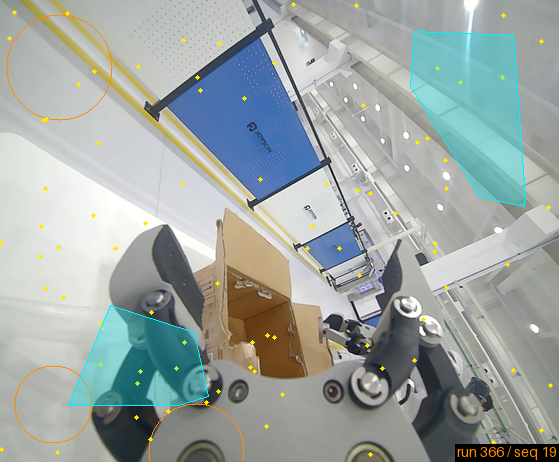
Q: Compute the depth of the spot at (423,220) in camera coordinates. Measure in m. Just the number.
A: 6.69
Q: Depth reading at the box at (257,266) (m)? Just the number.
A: 0.52
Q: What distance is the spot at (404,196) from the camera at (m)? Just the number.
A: 7.05
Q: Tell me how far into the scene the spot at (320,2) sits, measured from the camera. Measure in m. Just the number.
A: 7.36
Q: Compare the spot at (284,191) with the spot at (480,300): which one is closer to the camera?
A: spot at (284,191)
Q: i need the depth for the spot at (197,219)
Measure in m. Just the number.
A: 1.82
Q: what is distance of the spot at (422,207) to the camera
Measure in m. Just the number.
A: 6.84
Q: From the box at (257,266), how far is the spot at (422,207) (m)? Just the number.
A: 7.80
